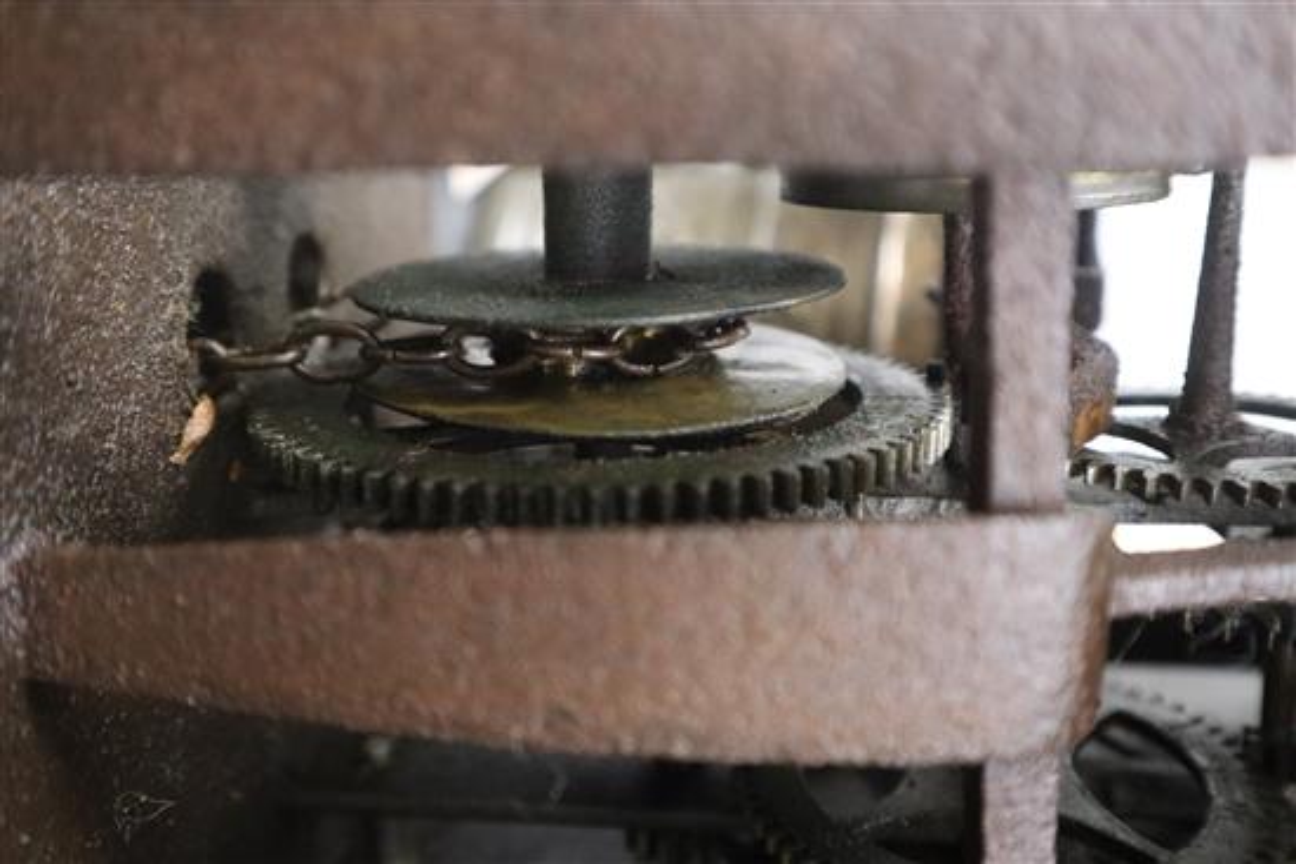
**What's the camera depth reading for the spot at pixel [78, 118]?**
Around 32.0 centimetres

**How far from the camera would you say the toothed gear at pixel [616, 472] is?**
Around 37.7 centimetres

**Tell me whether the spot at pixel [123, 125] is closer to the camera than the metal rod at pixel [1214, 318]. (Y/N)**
Y

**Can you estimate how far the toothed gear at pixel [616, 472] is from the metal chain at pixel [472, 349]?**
Around 7.9 centimetres

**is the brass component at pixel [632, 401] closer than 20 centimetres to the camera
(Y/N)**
N

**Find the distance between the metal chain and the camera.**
Around 44.6 centimetres

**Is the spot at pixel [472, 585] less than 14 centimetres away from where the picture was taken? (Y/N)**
N

